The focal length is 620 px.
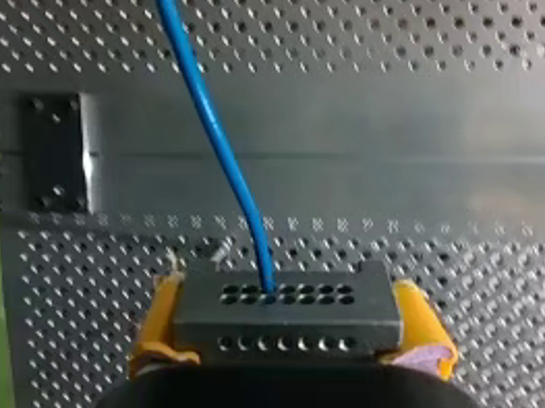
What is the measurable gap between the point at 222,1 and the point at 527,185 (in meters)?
0.268

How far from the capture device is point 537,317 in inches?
19.27

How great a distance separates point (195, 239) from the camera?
51.5 centimetres

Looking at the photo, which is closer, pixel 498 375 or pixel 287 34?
pixel 287 34

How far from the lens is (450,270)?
49.1cm

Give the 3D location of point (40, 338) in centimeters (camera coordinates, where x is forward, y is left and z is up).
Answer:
(55.4, 20.5, -11.9)

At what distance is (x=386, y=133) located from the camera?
1.561ft

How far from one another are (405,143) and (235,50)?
0.486 feet

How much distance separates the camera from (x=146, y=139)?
50.4cm

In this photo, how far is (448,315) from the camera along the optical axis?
0.499 meters

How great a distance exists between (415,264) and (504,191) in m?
0.087

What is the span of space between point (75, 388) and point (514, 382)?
377 mm

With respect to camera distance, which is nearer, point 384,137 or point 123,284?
point 384,137

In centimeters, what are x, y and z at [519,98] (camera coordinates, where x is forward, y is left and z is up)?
(45.7, -18.1, 7.7)

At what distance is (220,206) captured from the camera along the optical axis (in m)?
0.506

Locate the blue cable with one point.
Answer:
(214, 131)

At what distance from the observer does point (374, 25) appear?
0.464 metres
